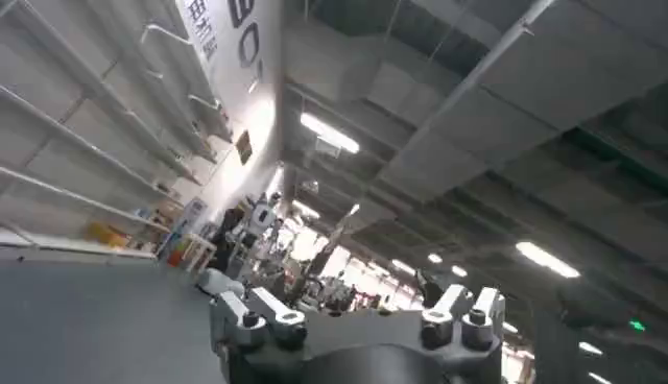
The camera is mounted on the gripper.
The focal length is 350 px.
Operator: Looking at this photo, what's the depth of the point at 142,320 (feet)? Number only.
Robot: 7.2
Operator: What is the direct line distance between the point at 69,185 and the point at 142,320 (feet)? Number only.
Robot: 3.6
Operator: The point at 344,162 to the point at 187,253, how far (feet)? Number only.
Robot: 11.5
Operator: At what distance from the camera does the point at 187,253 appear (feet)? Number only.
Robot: 16.5
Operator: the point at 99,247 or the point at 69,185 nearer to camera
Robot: point at 69,185
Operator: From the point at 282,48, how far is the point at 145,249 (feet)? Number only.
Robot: 10.4
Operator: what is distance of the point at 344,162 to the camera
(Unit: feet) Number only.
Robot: 23.3
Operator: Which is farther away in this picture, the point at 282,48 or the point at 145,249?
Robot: point at 282,48
